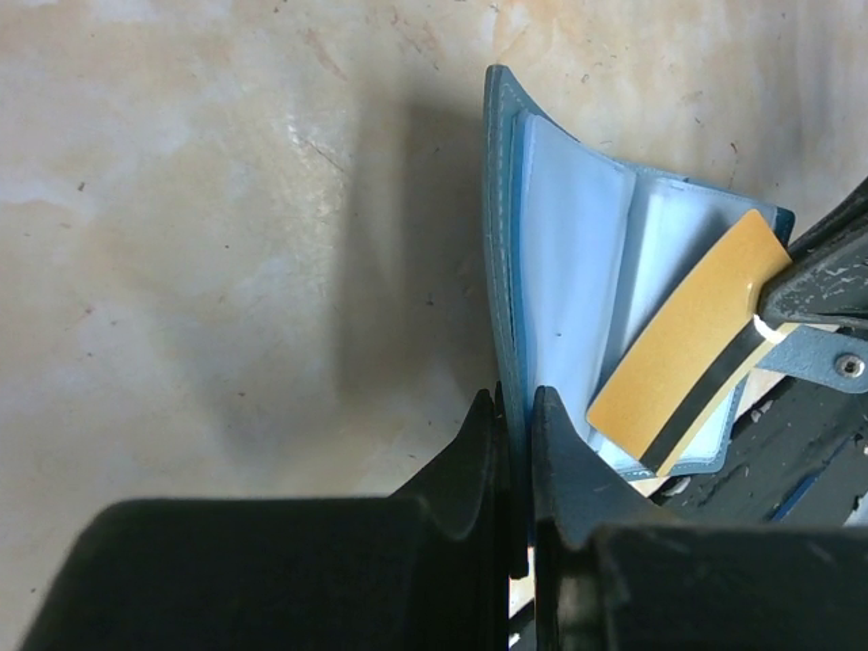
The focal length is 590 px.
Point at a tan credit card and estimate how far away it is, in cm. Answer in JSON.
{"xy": [700, 345], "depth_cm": 19.6}
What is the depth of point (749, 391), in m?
0.26
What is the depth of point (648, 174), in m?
0.18
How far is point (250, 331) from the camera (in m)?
0.12
